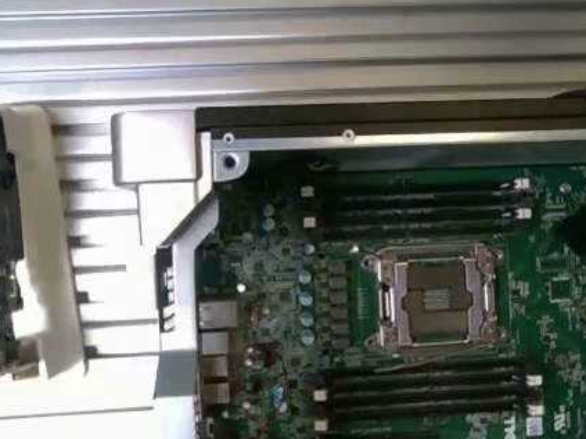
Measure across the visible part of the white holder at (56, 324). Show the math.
Real span ≈ 18.7 cm
Edge pixels: (17, 106), (54, 374)
Span in the image = √((54 - 17)² + (374 - 106)²) = 271 px
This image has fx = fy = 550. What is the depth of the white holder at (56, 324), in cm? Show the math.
Depth = focal length · real span / span in the image = 550 · 18.7 / 271 = 38.0 cm
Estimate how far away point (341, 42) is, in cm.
40.2
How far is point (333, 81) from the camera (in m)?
0.401
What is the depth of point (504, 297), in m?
0.388
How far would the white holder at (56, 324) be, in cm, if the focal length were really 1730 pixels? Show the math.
Depth = focal length · real span / span in the image = 1730 · 18.7 / 271 = 119.4 cm
